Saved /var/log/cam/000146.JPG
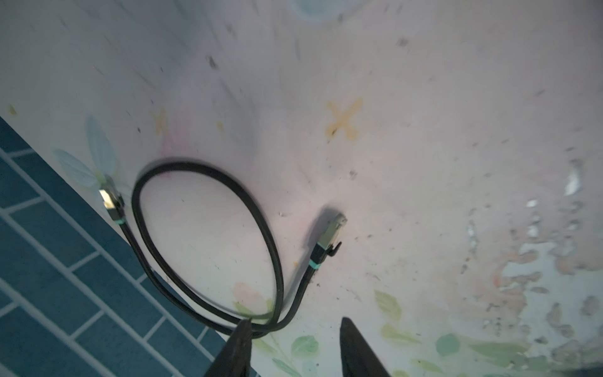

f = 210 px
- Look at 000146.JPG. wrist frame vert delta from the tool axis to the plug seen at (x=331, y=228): up: 0.4 in
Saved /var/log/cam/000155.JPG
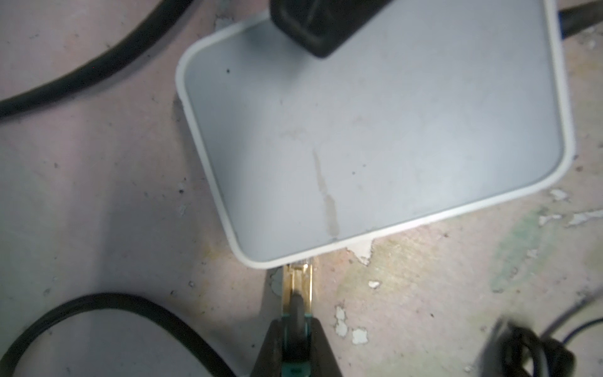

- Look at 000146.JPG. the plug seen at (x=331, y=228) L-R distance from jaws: right: 1.1 in
